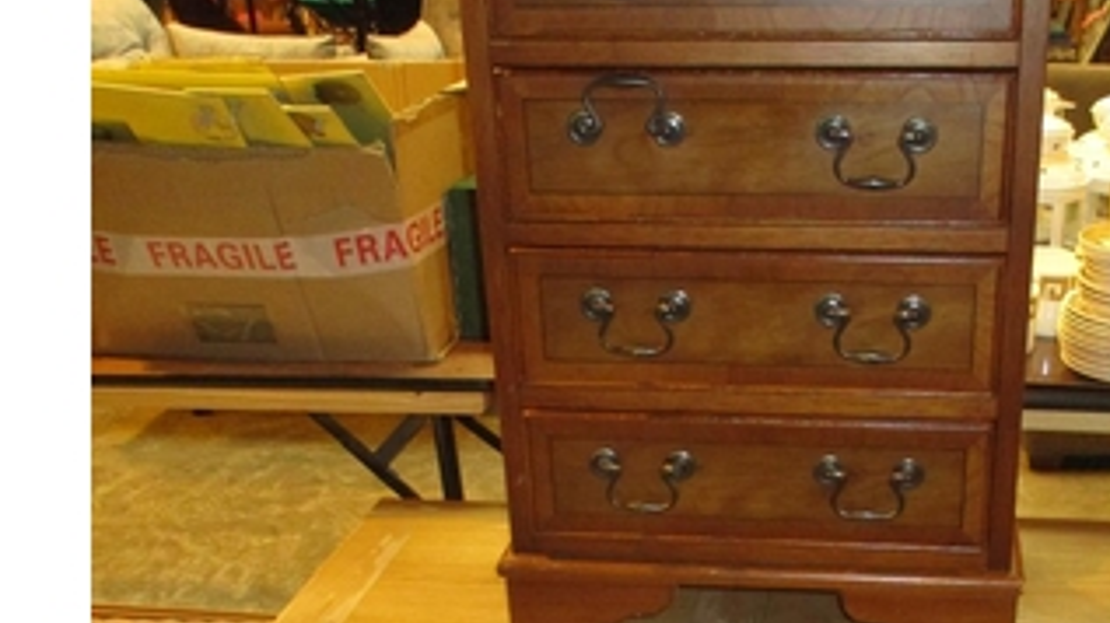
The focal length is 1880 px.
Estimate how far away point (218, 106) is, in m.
1.960
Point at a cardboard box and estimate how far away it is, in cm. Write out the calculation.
Position in the image: (285, 236)
Opposite edges: (92, 288), (474, 169)
Span in the image = sqrt((474 - 92)^2 + (288 - 169)^2) = 400 px
Actual span: about 44.0 cm
Depth = focal length * actual span / span in the image = 1880 * 44.0 / 400 = 206.8 cm
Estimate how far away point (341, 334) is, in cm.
212.2
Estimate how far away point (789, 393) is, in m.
1.502
